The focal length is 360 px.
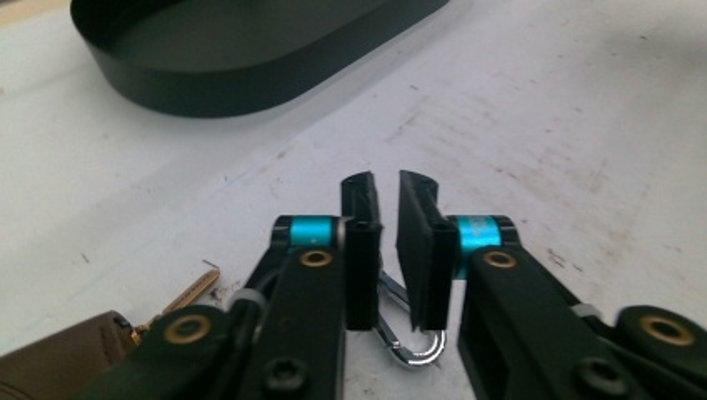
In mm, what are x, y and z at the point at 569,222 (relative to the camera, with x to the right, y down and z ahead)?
(104, 11, 173)

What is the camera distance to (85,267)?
146 millimetres

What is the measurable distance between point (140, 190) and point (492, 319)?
0.165 metres

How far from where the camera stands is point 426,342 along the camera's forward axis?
0.138 meters

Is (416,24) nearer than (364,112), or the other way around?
(364,112)

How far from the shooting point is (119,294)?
0.461ft

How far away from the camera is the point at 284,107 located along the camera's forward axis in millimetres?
206

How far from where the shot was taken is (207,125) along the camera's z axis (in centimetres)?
19.4

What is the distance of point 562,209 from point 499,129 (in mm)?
57

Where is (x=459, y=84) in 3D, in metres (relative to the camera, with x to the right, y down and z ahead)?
(0.066, -0.073, 0.228)

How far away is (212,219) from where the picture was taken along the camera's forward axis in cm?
16.2

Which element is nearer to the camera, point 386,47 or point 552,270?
point 552,270

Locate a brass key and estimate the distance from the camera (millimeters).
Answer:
(195, 289), 142 millimeters

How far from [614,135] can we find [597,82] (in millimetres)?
50

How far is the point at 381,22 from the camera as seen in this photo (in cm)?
23.0

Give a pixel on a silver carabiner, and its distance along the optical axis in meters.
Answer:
(412, 345), 0.137 meters

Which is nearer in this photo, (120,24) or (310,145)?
(310,145)

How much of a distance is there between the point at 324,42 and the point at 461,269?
0.536ft

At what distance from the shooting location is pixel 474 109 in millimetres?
215
